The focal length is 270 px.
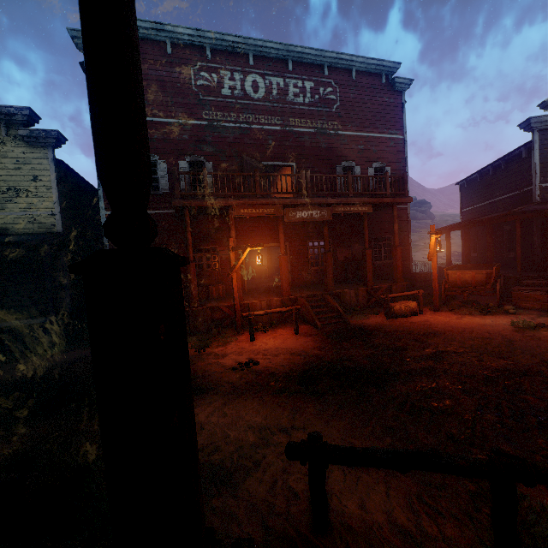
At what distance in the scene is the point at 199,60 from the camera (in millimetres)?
12477

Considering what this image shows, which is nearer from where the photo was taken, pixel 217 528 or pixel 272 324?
pixel 217 528

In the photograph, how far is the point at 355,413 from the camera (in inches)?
175

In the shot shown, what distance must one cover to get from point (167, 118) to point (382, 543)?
575 inches

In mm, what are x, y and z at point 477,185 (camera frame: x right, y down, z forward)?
(13533, -5898, 18234)

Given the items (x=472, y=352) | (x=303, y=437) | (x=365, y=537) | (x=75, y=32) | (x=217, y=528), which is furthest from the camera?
(x=75, y=32)

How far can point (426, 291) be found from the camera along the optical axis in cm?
1520

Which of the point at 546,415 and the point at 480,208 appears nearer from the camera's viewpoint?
the point at 546,415

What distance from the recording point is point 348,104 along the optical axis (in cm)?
1481

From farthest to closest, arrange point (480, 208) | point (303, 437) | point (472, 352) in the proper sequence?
point (480, 208) > point (472, 352) > point (303, 437)

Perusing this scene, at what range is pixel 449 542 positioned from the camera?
2408mm

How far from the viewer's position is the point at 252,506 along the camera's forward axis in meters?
2.90

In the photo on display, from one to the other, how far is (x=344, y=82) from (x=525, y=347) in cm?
1469

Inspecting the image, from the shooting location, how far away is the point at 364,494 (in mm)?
2947

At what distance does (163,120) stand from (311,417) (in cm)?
1313

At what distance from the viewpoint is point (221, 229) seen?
1304 centimetres

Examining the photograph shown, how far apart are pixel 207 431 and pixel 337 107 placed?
1601cm

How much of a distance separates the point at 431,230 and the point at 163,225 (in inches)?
439

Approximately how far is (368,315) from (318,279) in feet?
14.4

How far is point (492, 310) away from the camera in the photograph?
389 inches

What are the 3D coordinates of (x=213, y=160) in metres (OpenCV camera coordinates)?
(-2.83, -5.31, 12.83)

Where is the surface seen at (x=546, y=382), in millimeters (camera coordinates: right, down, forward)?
(4922, 1955, 4945)

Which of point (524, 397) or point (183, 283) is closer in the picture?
point (524, 397)
